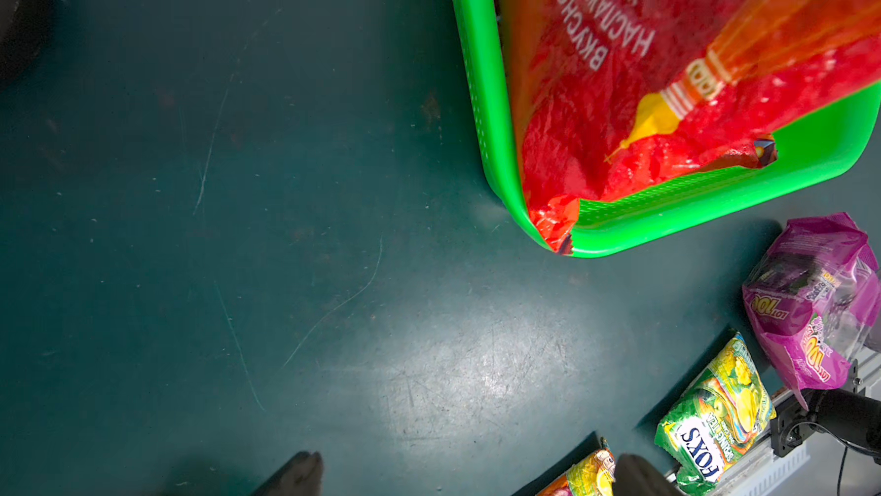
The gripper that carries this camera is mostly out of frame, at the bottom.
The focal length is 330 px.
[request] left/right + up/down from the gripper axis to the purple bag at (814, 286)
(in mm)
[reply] You'd move 363 mm to the right and 68 mm down.
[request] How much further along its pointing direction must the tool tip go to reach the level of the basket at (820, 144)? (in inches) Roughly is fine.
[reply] 10 in ahead.
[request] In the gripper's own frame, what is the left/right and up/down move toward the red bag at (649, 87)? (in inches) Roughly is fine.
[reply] The in-plane displacement from the gripper axis to the red bag at (649, 87) amounts to 3 in to the right and 4 in up.
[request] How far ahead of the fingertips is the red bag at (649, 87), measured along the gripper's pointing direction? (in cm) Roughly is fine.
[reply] Around 8 cm forward.
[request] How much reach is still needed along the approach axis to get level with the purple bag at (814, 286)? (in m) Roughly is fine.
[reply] Approximately 0.25 m.
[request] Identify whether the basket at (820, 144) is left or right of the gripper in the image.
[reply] Pretty sure it's right.
